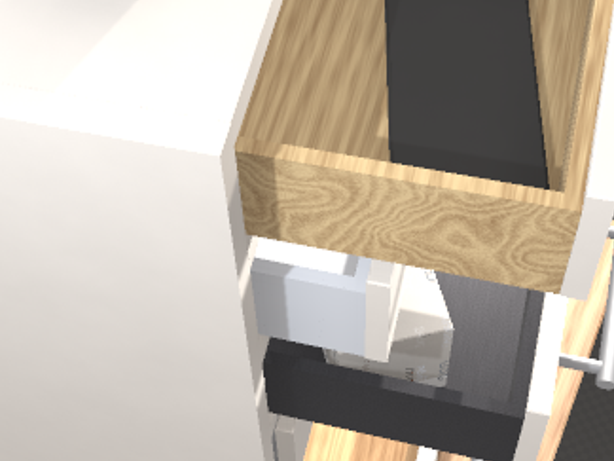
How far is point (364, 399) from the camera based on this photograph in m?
0.731

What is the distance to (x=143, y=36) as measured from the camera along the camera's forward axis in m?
0.543

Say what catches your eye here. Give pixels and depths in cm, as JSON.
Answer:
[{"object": "phone", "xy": [463, 76], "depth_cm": 64.1}]

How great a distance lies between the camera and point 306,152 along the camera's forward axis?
21.61 inches

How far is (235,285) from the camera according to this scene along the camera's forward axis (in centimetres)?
59.5

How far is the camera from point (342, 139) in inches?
24.93

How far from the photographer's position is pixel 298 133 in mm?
636

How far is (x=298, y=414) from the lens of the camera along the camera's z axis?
2.535ft

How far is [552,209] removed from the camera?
0.532 meters
